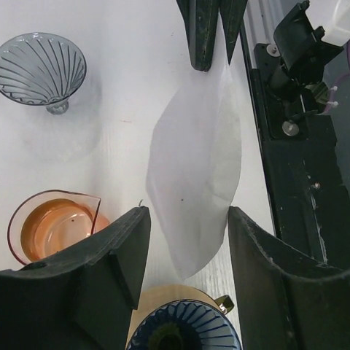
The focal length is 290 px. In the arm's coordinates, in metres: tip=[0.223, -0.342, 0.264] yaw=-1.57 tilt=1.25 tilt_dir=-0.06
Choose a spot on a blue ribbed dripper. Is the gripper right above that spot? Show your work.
Blue ribbed dripper: pixel (184, 334)
Going straight down, the gripper lands at: (188, 209)
Gap right in the picture ≈ 0.022 m
Gap up in the picture ≈ -0.086 m
Picture right, in the arm's axes = (cos(yaw), sin(yaw)) = (cos(-1.57), sin(-1.57)) = (0.001, -1.000)
Picture up, in the arm's axes = (-sin(yaw), cos(yaw)) = (1.000, 0.001)
Move = gap right * picture right + gap up * picture up = 0.022 * (0.001, -1.000) + (-0.086) * (1.000, 0.001) = (-0.086, -0.022) m
Goal = tip + move = (0.223, -0.342) + (-0.086, -0.022) = (0.137, -0.364) m
Length of the move = sqrt((-0.086)^2 + (-0.022)^2) = 0.089 m
Lined up (within 0.02 m)? 0.089 >= 0.02, so no
